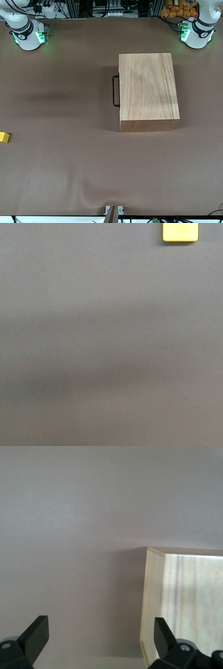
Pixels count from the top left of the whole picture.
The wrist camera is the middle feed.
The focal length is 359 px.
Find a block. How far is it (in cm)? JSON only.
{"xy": [181, 223], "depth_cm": 51.1}
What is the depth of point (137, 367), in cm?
61.7
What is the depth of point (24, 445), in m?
0.664
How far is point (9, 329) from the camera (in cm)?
60.9
